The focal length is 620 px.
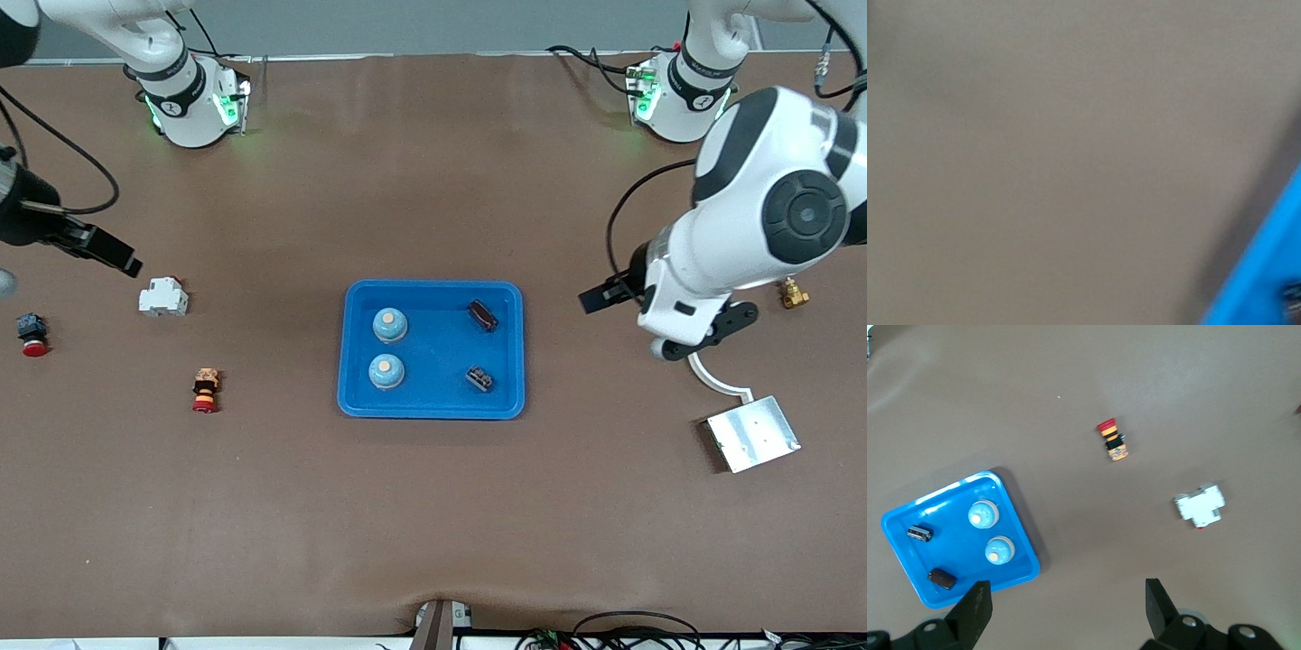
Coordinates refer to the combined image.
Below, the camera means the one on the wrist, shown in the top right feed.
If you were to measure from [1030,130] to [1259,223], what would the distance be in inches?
7.07

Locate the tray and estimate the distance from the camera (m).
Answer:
[1271,281], 0.456 m

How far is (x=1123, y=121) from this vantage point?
1.439 feet

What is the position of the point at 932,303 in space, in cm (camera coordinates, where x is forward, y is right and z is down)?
(50.2, -12.1, 11.4)

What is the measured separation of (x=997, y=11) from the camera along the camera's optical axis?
0.429 metres

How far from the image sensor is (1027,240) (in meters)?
0.475

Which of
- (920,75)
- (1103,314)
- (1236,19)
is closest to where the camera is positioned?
(1236,19)

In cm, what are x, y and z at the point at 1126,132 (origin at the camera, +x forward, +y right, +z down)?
(44.0, 3.0, -2.0)

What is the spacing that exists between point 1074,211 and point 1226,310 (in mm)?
134

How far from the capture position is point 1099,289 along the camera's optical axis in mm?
479

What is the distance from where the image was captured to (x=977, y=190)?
468 millimetres

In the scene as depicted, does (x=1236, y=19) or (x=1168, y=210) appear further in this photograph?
(x=1168, y=210)

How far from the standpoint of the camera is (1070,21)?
1.393 ft

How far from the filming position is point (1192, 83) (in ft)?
1.392

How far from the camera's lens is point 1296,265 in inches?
17.67

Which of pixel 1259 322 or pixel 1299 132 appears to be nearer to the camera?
pixel 1299 132

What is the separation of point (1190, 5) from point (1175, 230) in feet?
0.522

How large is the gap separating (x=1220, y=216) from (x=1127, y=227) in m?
0.071
